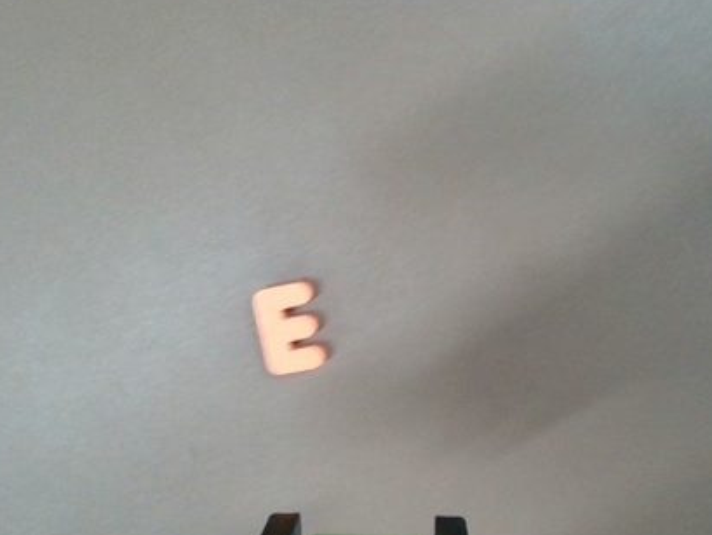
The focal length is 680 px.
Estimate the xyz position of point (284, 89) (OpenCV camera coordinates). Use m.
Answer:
(-0.025, -0.062, 0.243)

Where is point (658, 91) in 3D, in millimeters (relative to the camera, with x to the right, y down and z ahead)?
(106, -62, 233)

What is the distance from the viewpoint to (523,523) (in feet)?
0.815

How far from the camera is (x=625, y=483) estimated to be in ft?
0.802

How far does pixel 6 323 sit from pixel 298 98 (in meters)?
0.136

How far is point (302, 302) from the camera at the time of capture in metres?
0.241

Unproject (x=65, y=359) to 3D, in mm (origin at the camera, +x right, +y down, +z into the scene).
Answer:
(-108, 35, 257)

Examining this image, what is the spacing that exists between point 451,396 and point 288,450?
0.213ft

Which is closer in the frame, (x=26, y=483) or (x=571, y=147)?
(x=571, y=147)

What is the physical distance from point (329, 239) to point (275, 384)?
0.188 feet

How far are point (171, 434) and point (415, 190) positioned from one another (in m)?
0.129

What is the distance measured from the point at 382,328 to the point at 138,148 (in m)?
0.108

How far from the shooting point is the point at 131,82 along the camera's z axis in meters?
0.247

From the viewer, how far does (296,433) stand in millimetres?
252

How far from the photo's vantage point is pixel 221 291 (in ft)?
0.821

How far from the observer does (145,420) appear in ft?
0.841

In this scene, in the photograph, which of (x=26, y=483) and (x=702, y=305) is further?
(x=26, y=483)

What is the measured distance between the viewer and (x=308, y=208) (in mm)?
245

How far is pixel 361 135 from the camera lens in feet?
0.794

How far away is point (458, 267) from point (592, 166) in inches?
2.34
